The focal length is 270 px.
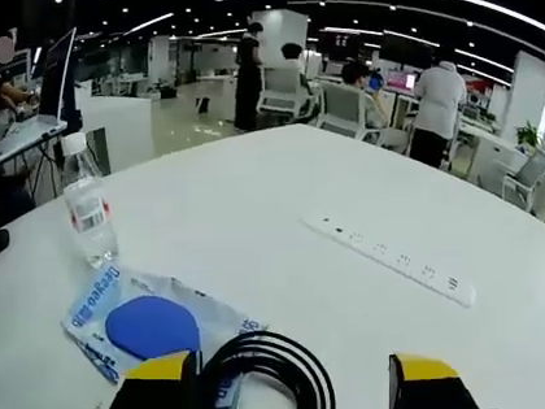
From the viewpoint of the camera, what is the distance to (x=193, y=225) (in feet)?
1.378

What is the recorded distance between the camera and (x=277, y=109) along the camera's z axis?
112.72 inches

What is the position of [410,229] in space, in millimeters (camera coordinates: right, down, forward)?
(249, 40, 449)

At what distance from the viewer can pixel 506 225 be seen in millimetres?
508

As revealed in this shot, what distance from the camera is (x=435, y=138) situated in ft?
7.157

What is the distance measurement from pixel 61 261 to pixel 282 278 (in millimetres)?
335

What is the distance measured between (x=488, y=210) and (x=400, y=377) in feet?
2.387

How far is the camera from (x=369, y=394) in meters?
0.193

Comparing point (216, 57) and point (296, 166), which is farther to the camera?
point (216, 57)

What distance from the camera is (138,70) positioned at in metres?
5.106

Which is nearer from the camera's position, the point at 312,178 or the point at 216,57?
the point at 312,178

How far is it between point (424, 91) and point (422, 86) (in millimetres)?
68

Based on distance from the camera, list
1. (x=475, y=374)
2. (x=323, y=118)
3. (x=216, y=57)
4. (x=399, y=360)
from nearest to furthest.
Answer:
(x=399, y=360) → (x=475, y=374) → (x=323, y=118) → (x=216, y=57)

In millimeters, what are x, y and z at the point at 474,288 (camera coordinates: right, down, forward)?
(301, 118, 314)

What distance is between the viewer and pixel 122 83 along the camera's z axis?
4944 millimetres

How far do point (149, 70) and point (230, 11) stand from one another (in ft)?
7.517

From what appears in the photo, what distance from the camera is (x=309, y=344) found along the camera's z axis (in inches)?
9.59

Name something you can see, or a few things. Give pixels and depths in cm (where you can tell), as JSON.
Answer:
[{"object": "white power strip", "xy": [388, 255], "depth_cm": 38.0}, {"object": "water bottle", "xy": [90, 212]}, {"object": "black cable coil", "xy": [266, 395]}]
